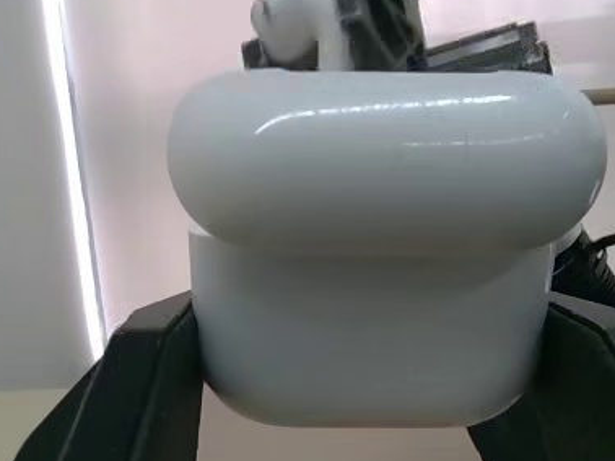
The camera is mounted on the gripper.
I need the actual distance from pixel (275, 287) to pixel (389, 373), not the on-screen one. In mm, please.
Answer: 20 mm
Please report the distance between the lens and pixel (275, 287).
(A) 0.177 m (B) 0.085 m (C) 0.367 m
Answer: B
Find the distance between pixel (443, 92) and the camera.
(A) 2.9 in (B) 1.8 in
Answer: A
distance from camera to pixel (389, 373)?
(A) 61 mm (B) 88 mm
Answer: B
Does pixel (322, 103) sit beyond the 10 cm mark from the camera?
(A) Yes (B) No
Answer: B
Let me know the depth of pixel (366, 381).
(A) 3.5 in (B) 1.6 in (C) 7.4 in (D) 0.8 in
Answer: A
